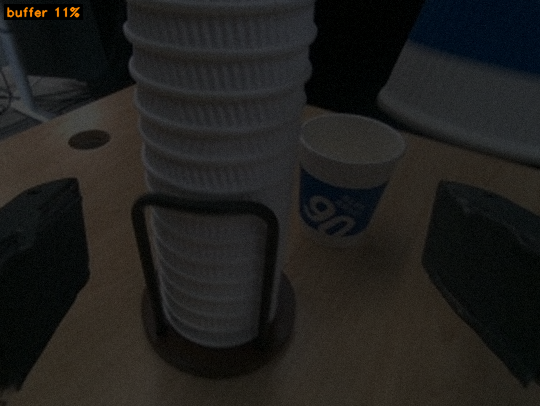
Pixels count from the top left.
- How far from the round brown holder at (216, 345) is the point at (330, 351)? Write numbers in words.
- Eight centimetres
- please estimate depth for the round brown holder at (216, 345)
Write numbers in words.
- Twenty-four centimetres
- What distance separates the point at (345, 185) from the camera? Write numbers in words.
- Twenty-nine centimetres
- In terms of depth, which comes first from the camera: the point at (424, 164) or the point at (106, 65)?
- The point at (424, 164)
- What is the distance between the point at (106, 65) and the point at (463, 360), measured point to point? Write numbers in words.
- One hundred eighty-six centimetres
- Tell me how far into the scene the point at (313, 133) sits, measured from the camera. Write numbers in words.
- Thirty-two centimetres
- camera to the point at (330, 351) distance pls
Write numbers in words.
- Twenty-six centimetres
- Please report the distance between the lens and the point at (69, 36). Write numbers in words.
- One hundred seventy-three centimetres
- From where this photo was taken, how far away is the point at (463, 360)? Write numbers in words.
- Twenty-seven centimetres
